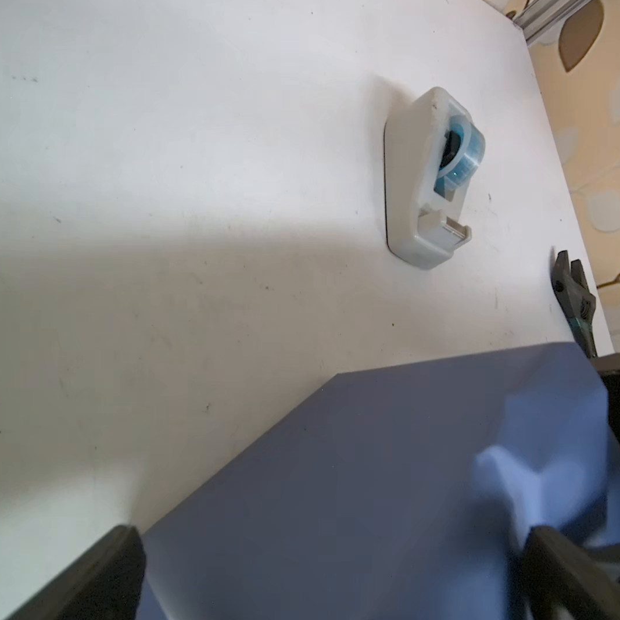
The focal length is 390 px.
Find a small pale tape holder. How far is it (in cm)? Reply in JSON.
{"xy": [431, 136], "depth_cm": 27.6}
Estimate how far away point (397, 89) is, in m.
0.341
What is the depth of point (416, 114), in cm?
29.1
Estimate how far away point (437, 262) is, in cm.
30.5
